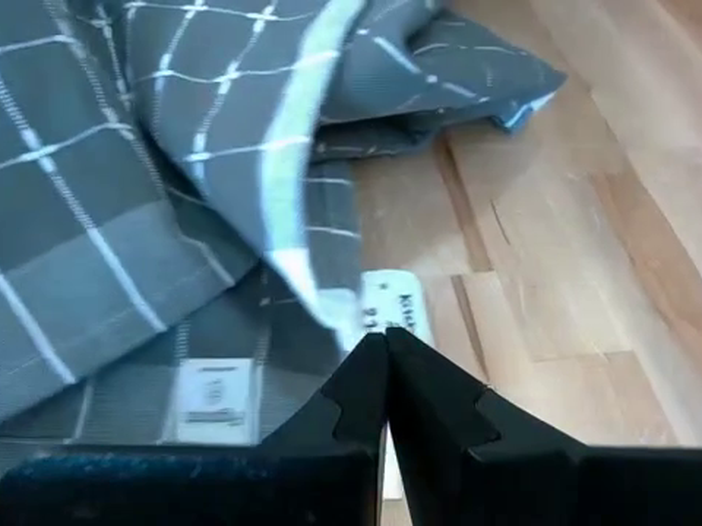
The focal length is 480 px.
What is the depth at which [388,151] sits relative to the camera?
233 mm

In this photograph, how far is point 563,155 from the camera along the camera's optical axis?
0.798ft

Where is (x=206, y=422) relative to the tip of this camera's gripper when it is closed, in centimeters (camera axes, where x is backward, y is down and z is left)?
(-5.0, 3.4, 5.8)

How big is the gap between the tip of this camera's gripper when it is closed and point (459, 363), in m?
0.080

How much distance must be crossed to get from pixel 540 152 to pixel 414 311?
4.63 inches

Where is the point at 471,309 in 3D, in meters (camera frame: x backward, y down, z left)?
(-0.193, 0.019, -0.049)

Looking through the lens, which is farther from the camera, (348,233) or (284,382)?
(348,233)

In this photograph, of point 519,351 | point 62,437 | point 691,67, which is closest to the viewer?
point 62,437

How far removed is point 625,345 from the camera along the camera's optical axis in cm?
18.7

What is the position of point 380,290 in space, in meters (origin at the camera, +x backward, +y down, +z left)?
(-0.195, 0.011, -0.012)

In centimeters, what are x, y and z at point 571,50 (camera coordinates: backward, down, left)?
(-29.3, -13.2, -13.6)

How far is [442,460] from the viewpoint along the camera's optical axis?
0.066m

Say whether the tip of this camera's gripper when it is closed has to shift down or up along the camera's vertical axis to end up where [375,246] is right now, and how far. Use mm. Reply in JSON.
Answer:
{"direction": "up", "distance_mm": 27}

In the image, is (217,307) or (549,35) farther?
(549,35)

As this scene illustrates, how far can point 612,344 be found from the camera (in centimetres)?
18.7

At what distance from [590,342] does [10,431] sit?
0.689ft

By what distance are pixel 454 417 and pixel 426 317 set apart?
0.126 metres

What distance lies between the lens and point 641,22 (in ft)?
1.028

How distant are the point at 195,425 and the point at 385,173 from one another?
5.58 inches

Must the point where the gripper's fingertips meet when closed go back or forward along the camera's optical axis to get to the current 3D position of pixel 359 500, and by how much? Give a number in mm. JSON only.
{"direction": "back", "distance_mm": 74}

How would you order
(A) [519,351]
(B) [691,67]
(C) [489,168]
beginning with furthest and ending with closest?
(B) [691,67]
(C) [489,168]
(A) [519,351]

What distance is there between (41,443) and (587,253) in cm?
22.3

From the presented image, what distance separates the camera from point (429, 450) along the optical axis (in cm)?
7.2

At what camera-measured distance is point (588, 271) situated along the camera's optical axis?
0.205 metres

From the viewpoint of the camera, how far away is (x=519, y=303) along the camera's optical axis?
195 millimetres

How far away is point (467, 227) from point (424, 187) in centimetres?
2.9

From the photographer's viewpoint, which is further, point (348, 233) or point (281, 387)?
point (348, 233)
